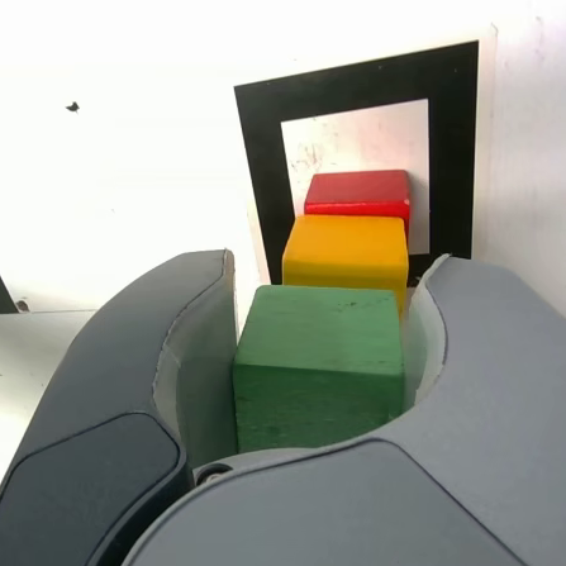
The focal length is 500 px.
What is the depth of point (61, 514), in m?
0.063
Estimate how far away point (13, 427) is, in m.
0.389
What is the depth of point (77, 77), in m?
0.229
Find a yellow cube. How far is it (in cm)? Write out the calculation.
Position in the image: (333, 250)
Edge pixels: (284, 255), (406, 266)
Apparent size = sqrt((406 - 284)^2 + (266 - 255)^2) = 122 px
Actual size ≈ 3.9 cm
Depth = focal length * actual size / apparent size = 500 * 3.9 / 122 = 16.0 cm
